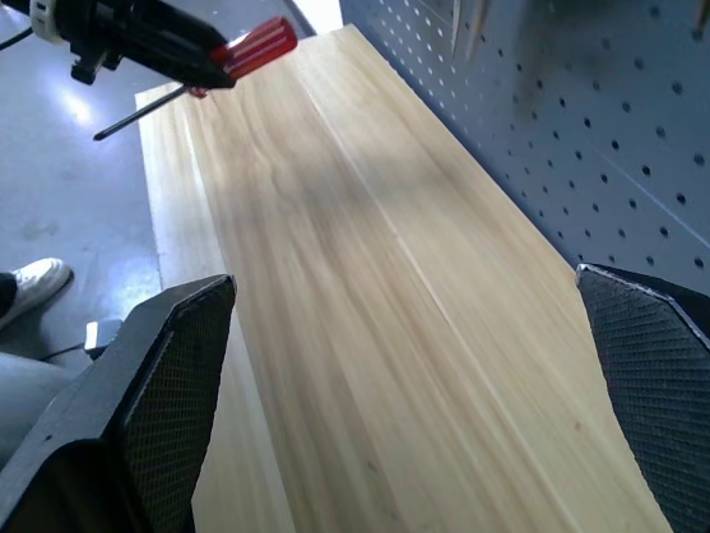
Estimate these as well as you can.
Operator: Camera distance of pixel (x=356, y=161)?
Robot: 18.4 inches
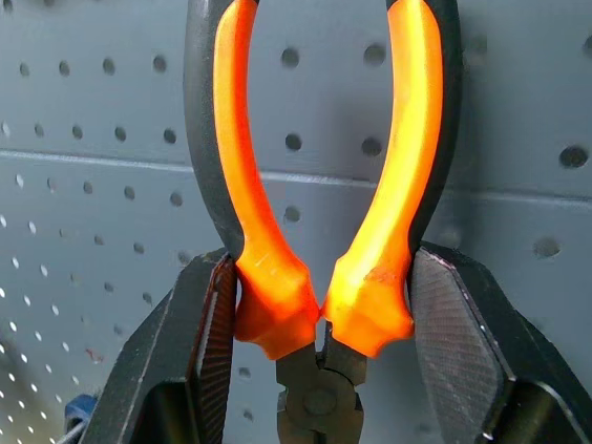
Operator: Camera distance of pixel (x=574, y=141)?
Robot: 4.3 inches
